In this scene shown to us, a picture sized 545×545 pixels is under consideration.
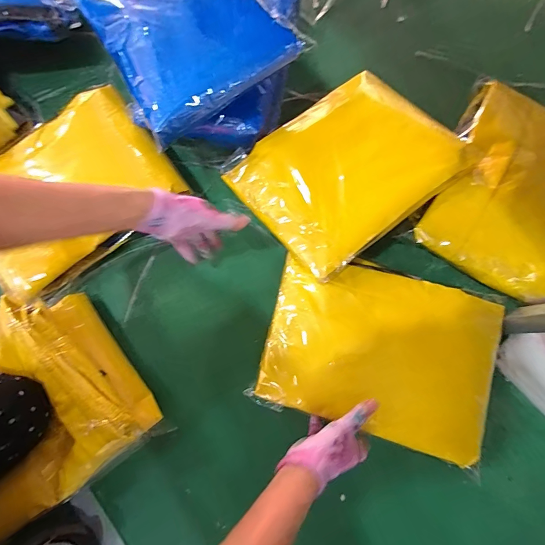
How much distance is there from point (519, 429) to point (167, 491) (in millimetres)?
559

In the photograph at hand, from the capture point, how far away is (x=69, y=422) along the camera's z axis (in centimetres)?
43.9

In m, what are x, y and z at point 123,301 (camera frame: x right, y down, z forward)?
(-0.246, 0.048, 0.562)

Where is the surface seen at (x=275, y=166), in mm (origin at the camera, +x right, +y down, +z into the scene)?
(4, -165, 528)

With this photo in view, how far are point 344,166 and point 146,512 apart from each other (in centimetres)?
58.5

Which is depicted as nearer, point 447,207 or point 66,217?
point 66,217

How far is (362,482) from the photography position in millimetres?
505

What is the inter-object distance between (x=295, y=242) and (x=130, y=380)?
0.322 metres

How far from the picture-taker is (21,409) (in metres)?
0.417

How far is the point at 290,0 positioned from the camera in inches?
25.22

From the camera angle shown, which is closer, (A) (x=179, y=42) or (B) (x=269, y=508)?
(B) (x=269, y=508)

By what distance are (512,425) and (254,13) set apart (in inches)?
29.07

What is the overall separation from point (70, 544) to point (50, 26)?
806mm

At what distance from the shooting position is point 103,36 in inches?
20.96

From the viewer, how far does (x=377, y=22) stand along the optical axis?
0.692 metres

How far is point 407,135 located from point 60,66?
672mm

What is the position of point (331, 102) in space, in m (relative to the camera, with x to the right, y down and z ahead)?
(0.099, -0.284, 0.569)

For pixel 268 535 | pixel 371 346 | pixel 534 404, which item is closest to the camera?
pixel 268 535

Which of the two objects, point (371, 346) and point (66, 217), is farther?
point (371, 346)

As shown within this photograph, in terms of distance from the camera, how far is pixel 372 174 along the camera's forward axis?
19.78 inches

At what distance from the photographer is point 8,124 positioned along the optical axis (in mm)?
589

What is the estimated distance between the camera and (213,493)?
50.9 centimetres

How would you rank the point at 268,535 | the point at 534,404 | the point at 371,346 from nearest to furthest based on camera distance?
the point at 268,535, the point at 371,346, the point at 534,404
